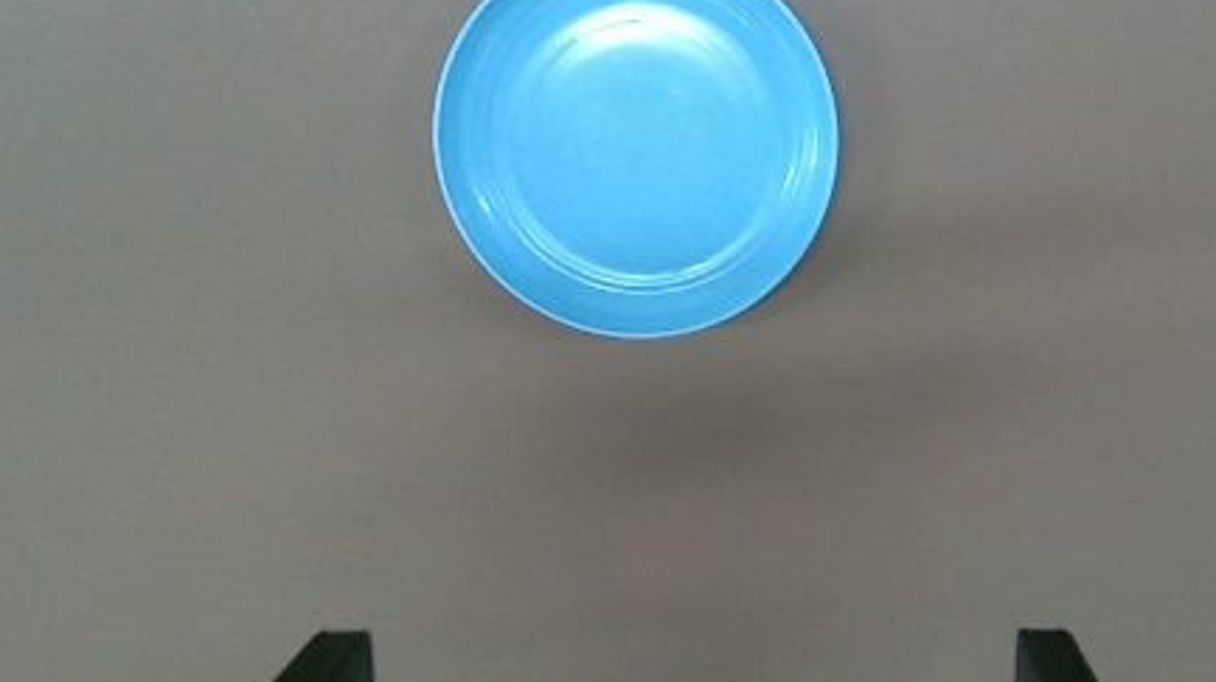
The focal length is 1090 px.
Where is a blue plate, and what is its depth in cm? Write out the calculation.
Location: (636, 124)
Opposite edges: (433, 136), (835, 136)
Size in pixels = 835 − 433 = 402 px
True size ≈ 19.6 cm
Distance from the camera = focal length × true size ÷ size in pixels = 1090 × 19.6 ÷ 402 = 53.1 cm
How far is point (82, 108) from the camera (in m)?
0.547
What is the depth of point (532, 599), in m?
0.607
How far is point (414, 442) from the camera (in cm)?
58.7
